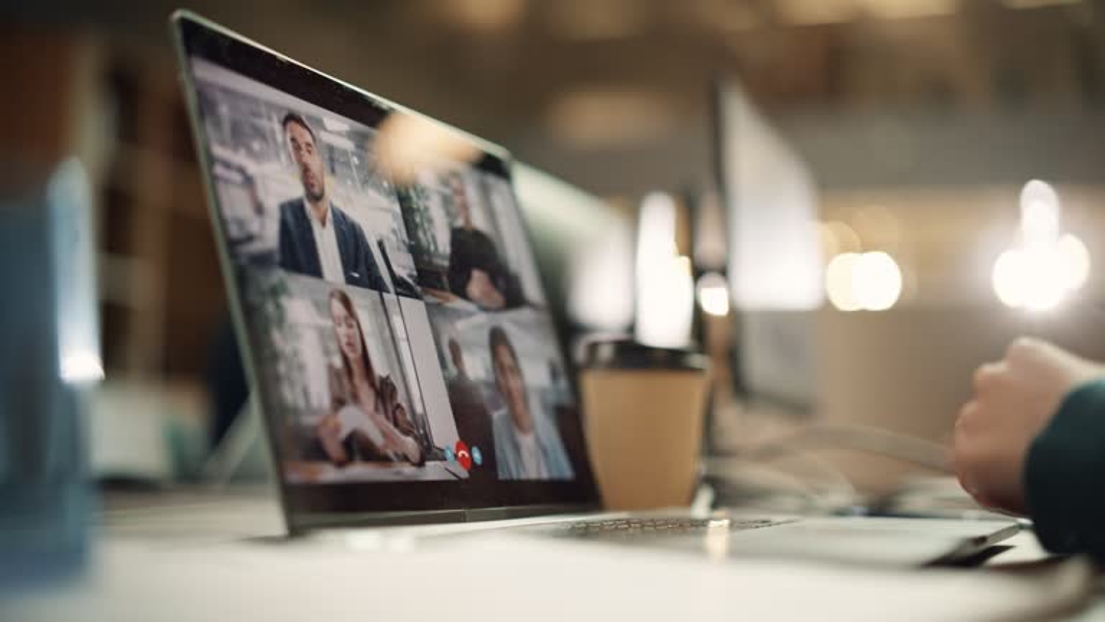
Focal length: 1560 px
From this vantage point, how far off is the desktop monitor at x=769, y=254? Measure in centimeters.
~144.0 cm
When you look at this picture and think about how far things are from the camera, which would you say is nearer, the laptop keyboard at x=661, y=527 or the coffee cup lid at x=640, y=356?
the laptop keyboard
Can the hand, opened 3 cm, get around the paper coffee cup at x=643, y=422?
no
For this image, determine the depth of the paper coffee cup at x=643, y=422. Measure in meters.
~1.029 m
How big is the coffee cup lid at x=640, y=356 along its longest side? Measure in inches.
~3.2 in
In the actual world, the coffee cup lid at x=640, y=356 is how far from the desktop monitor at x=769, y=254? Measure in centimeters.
~44.5 cm
